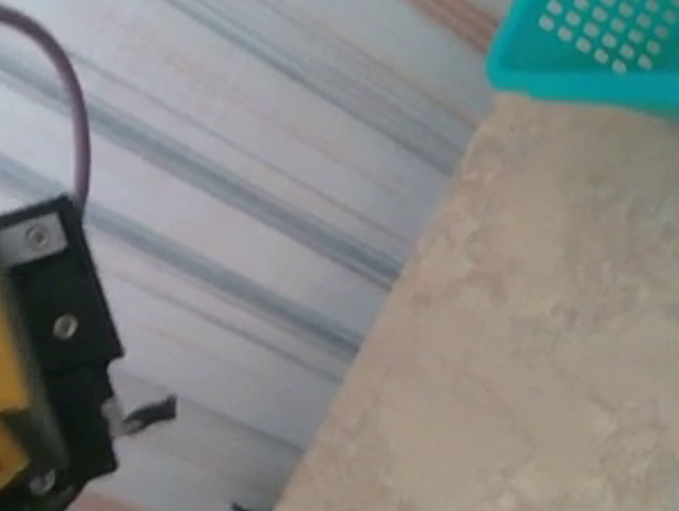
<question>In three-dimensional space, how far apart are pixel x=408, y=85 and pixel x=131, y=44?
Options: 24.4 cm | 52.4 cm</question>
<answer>24.4 cm</answer>
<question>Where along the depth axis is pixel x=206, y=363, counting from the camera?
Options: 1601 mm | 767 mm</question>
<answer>767 mm</answer>
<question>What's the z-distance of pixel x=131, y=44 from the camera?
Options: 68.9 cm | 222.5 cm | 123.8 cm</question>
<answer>68.9 cm</answer>
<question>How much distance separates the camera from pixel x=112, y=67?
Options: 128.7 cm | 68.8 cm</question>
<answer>68.8 cm</answer>
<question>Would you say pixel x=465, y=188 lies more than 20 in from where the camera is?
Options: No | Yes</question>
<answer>Yes</answer>
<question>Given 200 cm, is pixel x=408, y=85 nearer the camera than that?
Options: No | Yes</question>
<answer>Yes</answer>
